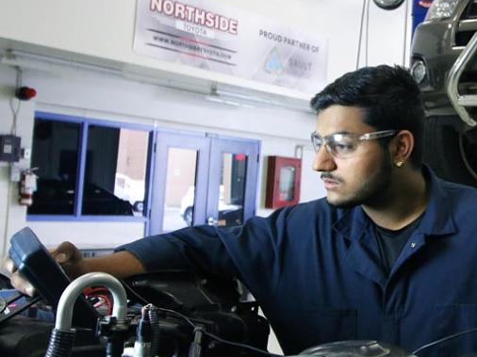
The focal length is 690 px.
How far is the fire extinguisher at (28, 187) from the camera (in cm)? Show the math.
Opposite edges: (29, 168), (26, 206)
Actual size: about 36.8 cm
Size in the image = sqrt((29 - 26)^2 + (206 - 168)^2) = 38 px
Distance from the camera = focal length * actual size / size in the image = 690 * 36.8 / 38 = 668.2 cm
